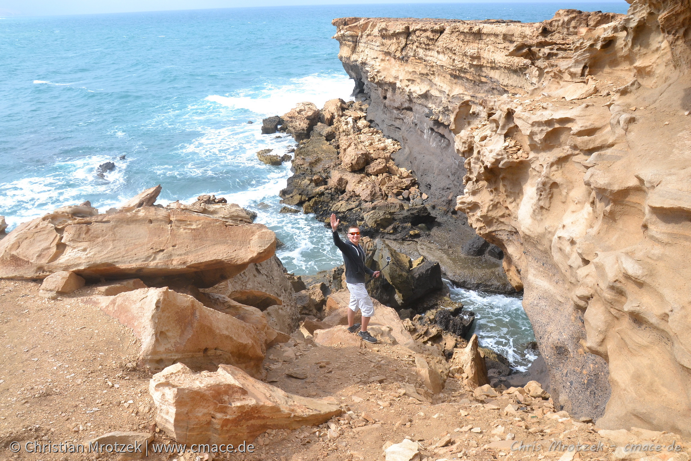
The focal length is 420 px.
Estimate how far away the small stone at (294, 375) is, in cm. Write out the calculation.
Edge pixels: (285, 373), (307, 376)
True size ≈ 28.2 cm
Size in the image = sqrt((307 - 285)^2 + (376 - 373)^2) = 22 px
Depth = focal length * true size / size in the image = 420 * 28.2 / 22 = 538.4 cm
